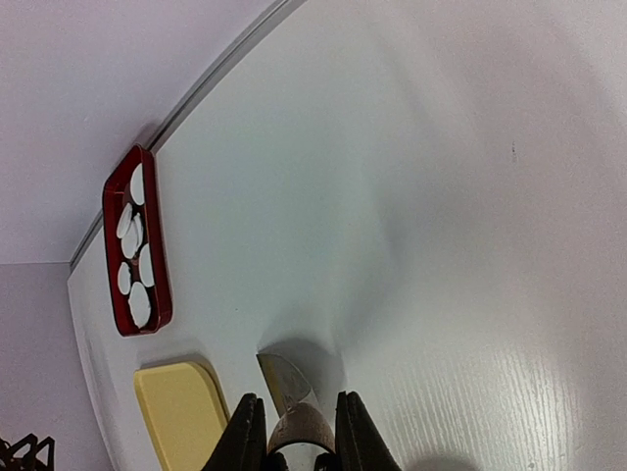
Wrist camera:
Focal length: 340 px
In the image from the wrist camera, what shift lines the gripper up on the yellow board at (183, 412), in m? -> left by 0.152, then down by 0.262
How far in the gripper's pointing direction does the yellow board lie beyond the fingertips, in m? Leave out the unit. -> 0.161
